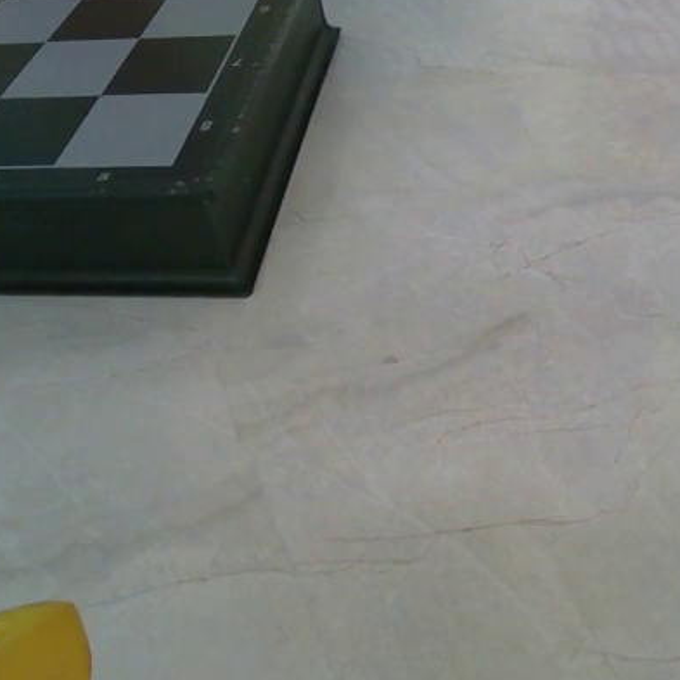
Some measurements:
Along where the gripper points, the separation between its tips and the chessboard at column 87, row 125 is 0.17 m.
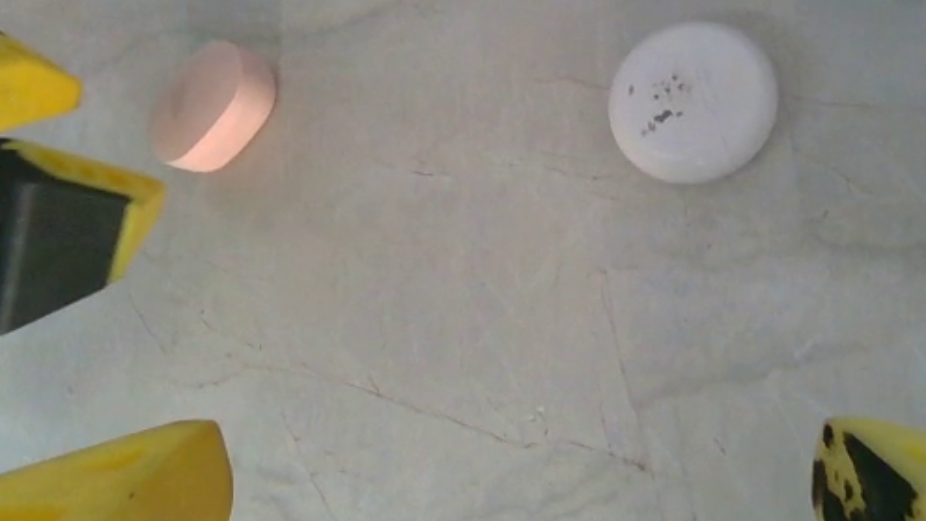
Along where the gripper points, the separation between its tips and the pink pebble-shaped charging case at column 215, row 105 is 0.21 m.
